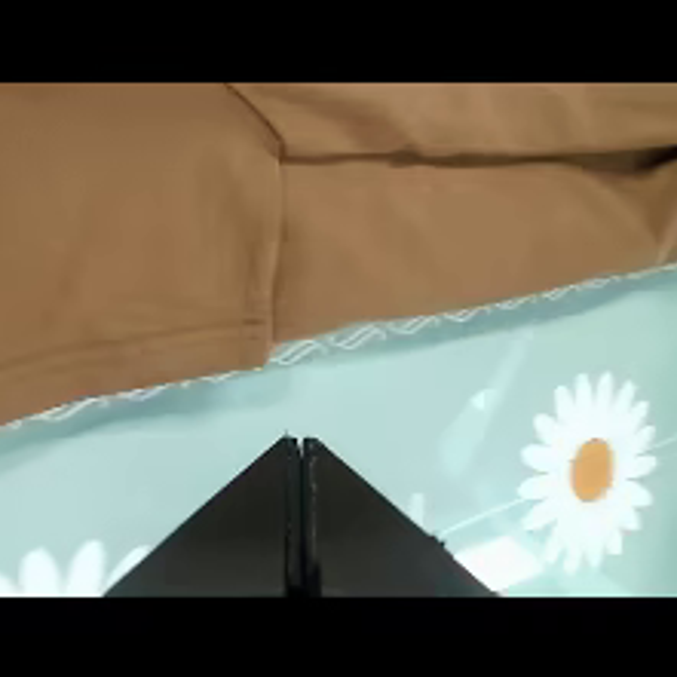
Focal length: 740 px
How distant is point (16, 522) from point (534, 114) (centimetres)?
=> 33.2 centimetres
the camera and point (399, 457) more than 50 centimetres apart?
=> nope
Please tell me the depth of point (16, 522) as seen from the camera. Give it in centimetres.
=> 28.4 centimetres
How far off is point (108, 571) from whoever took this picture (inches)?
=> 12.0 inches
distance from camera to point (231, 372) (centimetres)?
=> 32.9 centimetres
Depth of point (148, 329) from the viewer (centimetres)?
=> 30.8 centimetres
